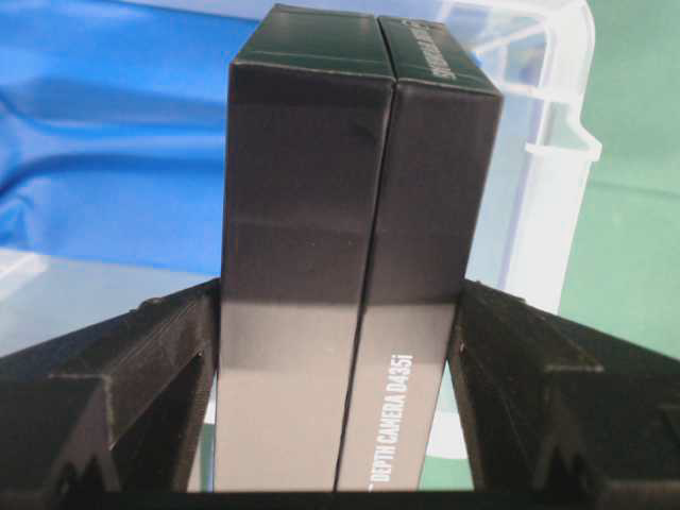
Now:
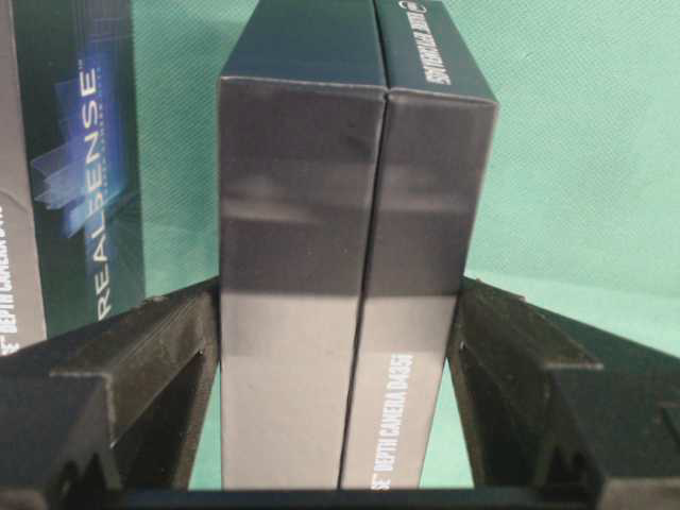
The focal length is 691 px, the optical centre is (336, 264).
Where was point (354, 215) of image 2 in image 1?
moved
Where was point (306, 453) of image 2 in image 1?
out of view
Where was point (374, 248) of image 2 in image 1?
moved
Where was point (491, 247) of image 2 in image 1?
hidden
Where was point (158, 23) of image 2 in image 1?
hidden
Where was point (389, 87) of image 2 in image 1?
moved
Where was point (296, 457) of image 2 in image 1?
out of view
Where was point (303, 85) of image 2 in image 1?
moved
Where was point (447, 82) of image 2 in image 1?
moved
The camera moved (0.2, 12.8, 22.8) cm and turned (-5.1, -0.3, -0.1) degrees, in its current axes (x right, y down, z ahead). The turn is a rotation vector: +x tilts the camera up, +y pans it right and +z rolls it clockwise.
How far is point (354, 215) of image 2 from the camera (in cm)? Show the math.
Match in image 1: it moved, so can't triangulate
Depth ≈ 13.2 cm
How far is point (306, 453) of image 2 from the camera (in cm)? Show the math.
Match in image 1: out of view, so can't triangulate
Depth ≈ 16.0 cm
